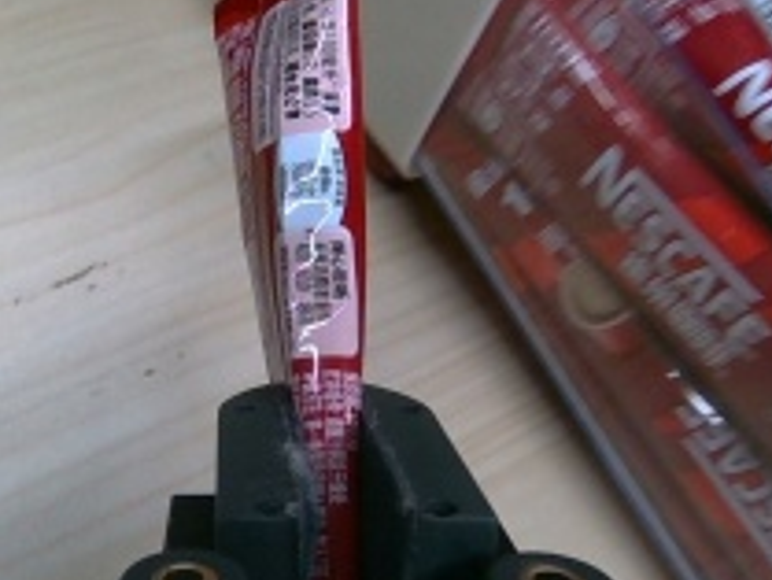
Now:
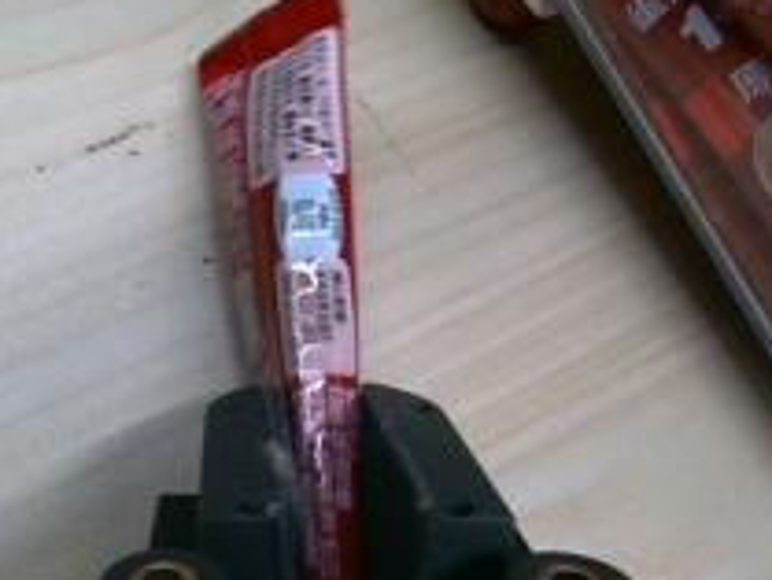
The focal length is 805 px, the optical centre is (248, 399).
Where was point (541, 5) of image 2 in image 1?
[408, 170]
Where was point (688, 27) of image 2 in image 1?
[508, 198]
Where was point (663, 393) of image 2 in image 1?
[517, 471]
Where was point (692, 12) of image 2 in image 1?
[509, 188]
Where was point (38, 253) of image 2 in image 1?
[15, 368]
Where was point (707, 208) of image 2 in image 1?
[537, 328]
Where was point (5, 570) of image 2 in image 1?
out of view
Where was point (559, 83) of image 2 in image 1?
[435, 223]
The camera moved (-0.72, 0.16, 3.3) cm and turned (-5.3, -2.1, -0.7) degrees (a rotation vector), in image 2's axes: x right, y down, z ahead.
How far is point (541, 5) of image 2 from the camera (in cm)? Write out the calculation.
In image 1: (408, 170)
Lens distortion: small
With the camera's turn undone = (408, 170) rotated by (5.3, 2.1, 0.7) degrees = (448, 87)
Shift in x = 448 - 541 = -93 px
Pixels from centre = 448 - 248 = 200 px
Depth = (focal length * move right - pixels from centre * move ahead) / shift = (805 * (-0.72) - 200 * 3.3) / (-93) = (-579.6 - 660) / (-93) = -1239.6 / (-93) = 13.3 cm
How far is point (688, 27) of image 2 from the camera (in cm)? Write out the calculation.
In image 1: (508, 198)
Lens distortion: small
With the camera's turn undone = (508, 198) rotated by (5.3, 2.1, 0.7) degrees = (552, 117)
Shift in x = 552 - 688 = -136 px
Pixels from centre = 552 - 248 = 304 px
Depth = (focal length * move right - pixels from centre * move ahead) / shift = (805 * (-0.72) - 304 * 3.3) / (-136) = (-579.6 - 1003.2) / (-136) = -1582.8 / (-136) = 11.6 cm
